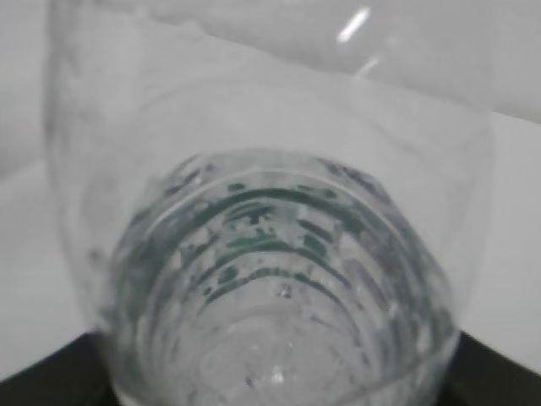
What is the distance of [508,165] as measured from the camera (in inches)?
13.18

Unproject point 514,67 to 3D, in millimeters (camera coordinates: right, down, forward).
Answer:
(222, -111, 384)

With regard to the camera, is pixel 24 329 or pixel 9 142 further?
pixel 9 142

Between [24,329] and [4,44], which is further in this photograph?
[4,44]

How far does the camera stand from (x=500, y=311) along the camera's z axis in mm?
223

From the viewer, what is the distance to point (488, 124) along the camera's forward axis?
38.1cm

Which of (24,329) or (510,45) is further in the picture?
(510,45)

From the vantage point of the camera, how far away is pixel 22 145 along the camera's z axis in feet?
1.025

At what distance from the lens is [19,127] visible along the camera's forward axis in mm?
330

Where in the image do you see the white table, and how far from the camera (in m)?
(25, 244), 0.237 m

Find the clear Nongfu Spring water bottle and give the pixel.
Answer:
(270, 279)

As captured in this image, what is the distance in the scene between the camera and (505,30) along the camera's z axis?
14.61 inches

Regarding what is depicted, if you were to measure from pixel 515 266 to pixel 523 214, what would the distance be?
5.6 cm

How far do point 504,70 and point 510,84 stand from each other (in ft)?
0.048

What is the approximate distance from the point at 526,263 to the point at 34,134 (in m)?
0.353

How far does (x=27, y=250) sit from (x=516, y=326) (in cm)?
26.6

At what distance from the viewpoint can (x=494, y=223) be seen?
0.917ft

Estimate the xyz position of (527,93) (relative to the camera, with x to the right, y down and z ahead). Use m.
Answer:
(0.238, -0.088, 0.391)

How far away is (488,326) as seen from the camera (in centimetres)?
21.6
